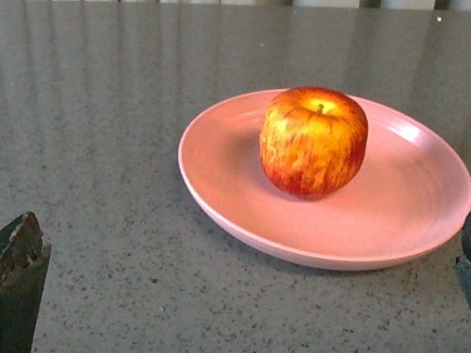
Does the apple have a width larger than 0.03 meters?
Yes.
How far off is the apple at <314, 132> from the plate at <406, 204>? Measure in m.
Close to 0.089 meters.
